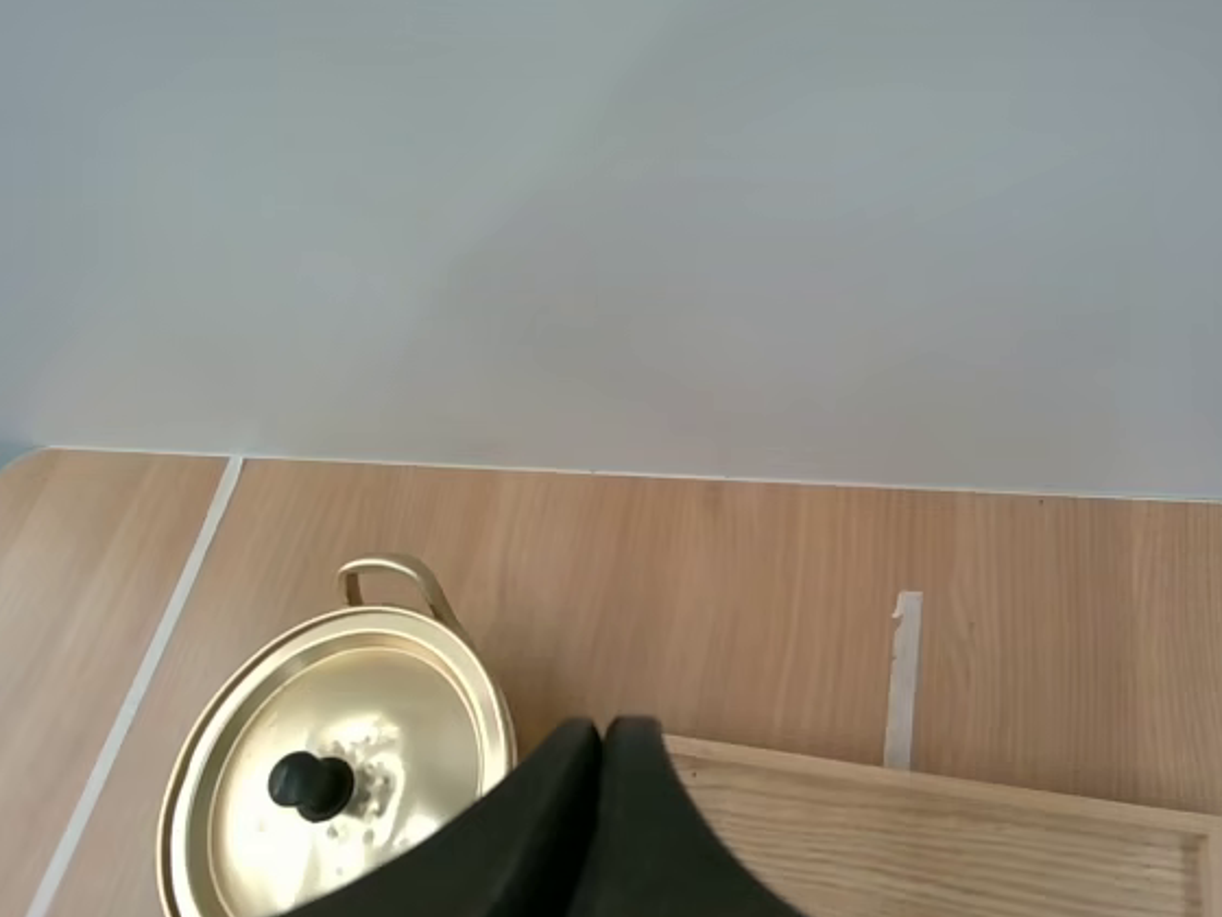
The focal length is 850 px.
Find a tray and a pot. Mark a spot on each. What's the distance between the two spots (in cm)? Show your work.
Tray: at (978, 889), depth ≈ 35.3 cm
Pot: at (324, 769), depth ≈ 35.5 cm
Difference in the image plane ≈ 28.0 cm
Depth difference = 35.5 − 35.3 = 0.2 cm
Distance = √(difference in the image plane² + depth difference²) = √(28.0² + 0.2²) = 28.0 cm
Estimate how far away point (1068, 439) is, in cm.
38.4
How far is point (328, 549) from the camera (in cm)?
52.4
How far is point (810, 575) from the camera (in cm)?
44.3
